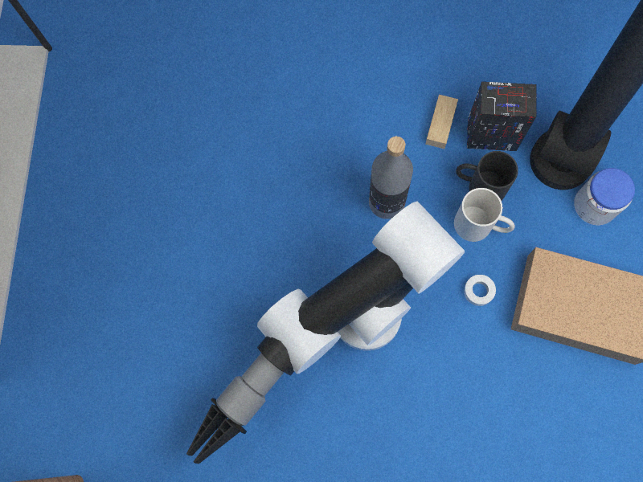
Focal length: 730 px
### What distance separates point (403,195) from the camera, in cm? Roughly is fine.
The camera is 140cm from point (403,195).

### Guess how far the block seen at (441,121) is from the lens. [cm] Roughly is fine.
The depth is 154cm.

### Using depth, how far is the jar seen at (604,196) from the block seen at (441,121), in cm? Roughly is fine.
I get 36cm.

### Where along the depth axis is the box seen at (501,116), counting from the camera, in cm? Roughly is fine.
Roughly 139cm.

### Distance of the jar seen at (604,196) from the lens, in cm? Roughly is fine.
Depth: 140cm.

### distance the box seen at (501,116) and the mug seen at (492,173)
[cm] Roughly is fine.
roughly 17cm

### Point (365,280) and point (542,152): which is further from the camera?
Point (542,152) is further away.

